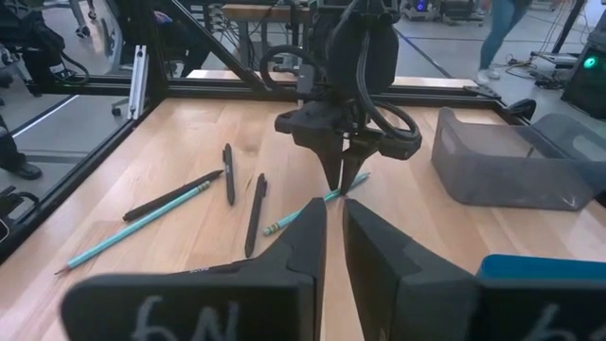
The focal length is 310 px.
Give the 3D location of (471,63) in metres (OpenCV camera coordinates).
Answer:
(2.007, -1.255, 3.651)

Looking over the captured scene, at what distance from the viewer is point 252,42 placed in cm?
212.1

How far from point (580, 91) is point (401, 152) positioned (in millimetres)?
3758

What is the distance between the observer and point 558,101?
9.936 feet

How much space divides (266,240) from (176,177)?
18.0 centimetres

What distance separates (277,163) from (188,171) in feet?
0.433

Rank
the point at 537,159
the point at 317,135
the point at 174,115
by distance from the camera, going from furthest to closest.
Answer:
1. the point at 174,115
2. the point at 537,159
3. the point at 317,135

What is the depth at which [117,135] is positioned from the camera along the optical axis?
1.716 ft

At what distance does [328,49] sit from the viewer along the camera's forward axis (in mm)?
269

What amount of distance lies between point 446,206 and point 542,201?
121 mm

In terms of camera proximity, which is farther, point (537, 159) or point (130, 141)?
point (130, 141)

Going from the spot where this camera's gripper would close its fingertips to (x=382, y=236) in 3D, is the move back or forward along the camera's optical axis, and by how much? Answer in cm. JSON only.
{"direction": "back", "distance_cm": 3.1}

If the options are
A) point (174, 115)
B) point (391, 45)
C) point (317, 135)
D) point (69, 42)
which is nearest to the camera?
point (391, 45)

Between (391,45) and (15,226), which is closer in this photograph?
(391,45)

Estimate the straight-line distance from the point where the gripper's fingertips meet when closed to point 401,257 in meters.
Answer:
0.043

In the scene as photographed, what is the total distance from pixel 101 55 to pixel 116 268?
13.095 ft

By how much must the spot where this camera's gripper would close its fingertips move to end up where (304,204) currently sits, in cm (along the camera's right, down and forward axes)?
(-0.9, 2.7, 29.2)

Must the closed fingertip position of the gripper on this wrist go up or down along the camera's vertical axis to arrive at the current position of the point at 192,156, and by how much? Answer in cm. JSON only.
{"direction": "up", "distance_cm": 3.8}

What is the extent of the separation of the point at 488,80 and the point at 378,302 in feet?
12.811

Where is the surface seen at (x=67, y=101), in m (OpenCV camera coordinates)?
(-2.122, -0.604, 2.741)

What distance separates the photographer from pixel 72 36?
3908 millimetres

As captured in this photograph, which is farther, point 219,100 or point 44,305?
point 219,100

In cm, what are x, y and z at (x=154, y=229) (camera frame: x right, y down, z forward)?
(-17.2, 7.0, 35.6)

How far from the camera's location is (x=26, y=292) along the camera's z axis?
286mm

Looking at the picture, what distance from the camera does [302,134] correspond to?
1.079 ft

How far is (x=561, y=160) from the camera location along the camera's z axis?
14.03 inches

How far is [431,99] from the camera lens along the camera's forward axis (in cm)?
66.6
